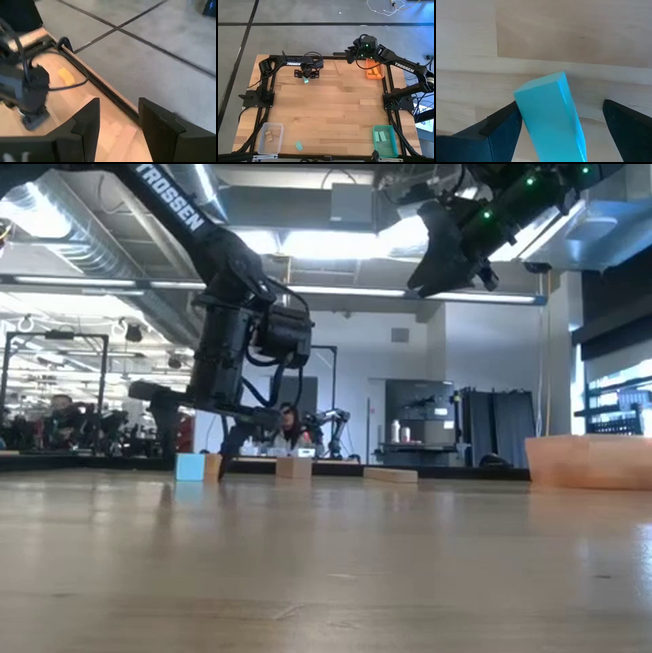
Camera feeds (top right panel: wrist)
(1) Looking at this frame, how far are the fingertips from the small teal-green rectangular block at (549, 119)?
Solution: 23 mm
